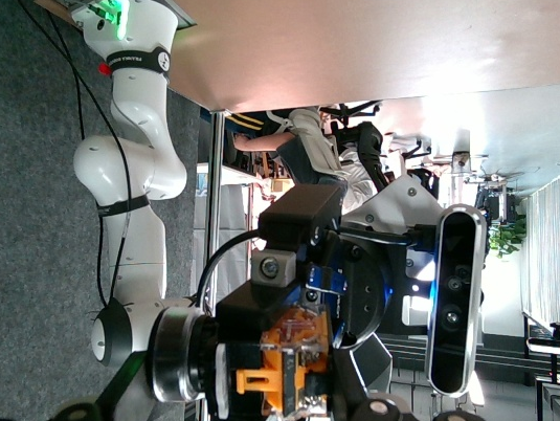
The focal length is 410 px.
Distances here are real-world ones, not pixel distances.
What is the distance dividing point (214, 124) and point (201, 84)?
289 millimetres

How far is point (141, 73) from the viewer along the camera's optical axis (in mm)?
802

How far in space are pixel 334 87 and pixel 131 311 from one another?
3.179 feet

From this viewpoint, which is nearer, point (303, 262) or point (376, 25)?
point (303, 262)

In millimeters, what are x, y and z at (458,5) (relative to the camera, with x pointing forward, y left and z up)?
(850, -372, 426)

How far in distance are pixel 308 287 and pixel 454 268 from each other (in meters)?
0.093

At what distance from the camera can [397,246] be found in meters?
0.241

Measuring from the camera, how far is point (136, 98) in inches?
31.14

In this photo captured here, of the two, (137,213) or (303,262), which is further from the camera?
(137,213)

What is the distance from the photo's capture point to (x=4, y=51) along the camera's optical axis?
2.668 feet

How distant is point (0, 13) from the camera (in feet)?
2.628

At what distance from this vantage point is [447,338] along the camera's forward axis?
21.2cm

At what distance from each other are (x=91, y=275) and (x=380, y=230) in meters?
1.011

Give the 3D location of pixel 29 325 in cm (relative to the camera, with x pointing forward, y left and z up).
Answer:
(90.3, 57.4, -26.3)

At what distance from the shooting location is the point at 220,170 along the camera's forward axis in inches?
64.05

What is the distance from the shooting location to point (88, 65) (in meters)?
1.014

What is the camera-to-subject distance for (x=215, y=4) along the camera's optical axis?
0.852m

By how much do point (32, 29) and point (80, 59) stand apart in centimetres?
12.9

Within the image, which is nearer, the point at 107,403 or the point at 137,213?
the point at 107,403

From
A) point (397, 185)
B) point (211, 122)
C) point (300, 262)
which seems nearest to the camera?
point (300, 262)

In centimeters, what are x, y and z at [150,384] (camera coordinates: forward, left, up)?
(14.8, 4.8, -6.5)

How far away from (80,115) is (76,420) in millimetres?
1035

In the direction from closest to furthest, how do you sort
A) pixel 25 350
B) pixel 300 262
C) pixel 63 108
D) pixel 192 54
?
1. pixel 300 262
2. pixel 25 350
3. pixel 63 108
4. pixel 192 54
